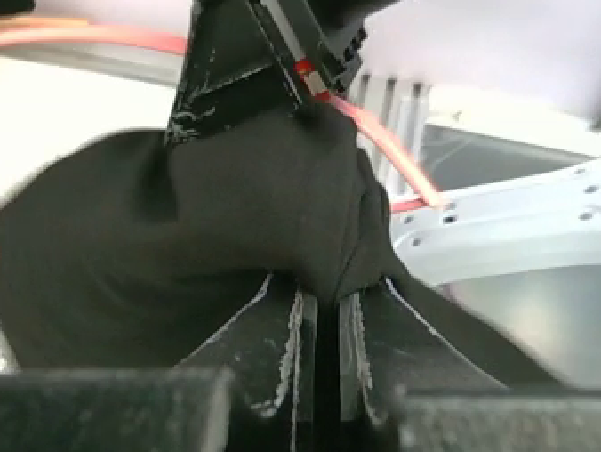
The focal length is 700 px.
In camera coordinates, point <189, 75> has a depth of 0.31 metres.
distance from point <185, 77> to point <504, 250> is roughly 0.24 metres
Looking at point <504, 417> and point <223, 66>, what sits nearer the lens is point <504, 417>.
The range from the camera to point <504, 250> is 0.44 metres.
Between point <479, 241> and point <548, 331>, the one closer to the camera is point <479, 241>.
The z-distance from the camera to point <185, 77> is 0.31 metres.
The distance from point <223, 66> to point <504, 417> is 0.29 metres.
